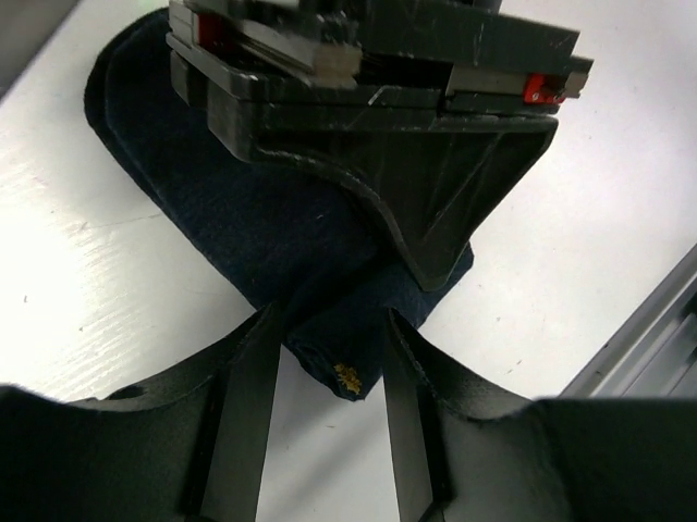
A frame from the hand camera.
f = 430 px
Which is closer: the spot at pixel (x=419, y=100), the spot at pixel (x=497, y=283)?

The spot at pixel (x=419, y=100).

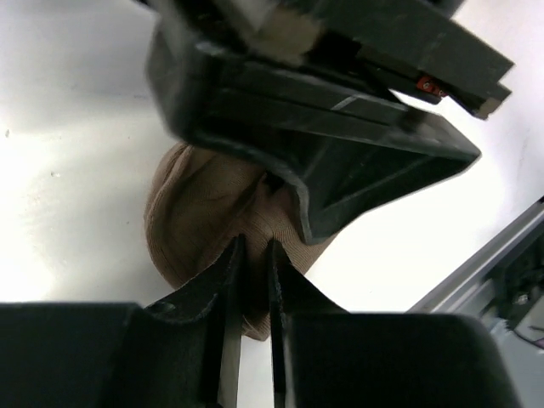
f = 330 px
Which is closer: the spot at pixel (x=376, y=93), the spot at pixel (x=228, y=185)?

The spot at pixel (x=376, y=93).

